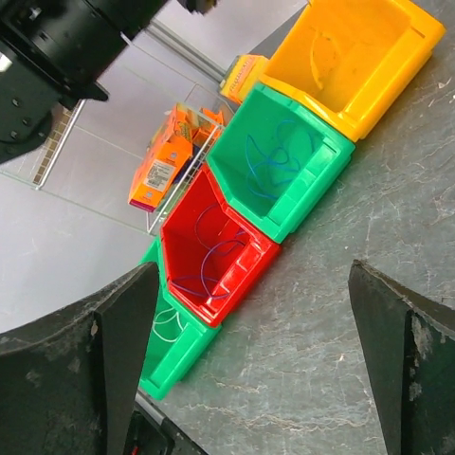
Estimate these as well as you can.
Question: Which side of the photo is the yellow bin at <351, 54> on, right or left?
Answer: right

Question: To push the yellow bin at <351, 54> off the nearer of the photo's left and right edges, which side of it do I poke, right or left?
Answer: left

